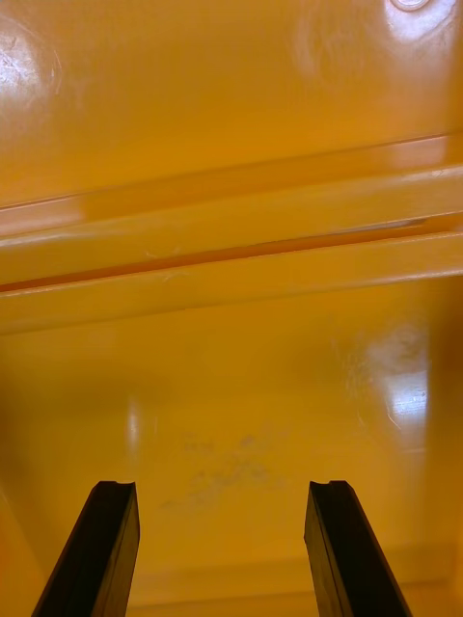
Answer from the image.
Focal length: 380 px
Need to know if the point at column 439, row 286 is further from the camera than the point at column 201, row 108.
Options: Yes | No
Yes

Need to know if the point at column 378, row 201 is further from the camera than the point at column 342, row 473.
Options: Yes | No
No

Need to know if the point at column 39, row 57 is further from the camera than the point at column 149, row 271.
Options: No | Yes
Yes

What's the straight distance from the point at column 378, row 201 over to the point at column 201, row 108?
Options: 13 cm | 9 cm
9 cm

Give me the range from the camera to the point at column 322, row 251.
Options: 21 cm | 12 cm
12 cm

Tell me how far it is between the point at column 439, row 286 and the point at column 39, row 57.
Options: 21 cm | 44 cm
21 cm

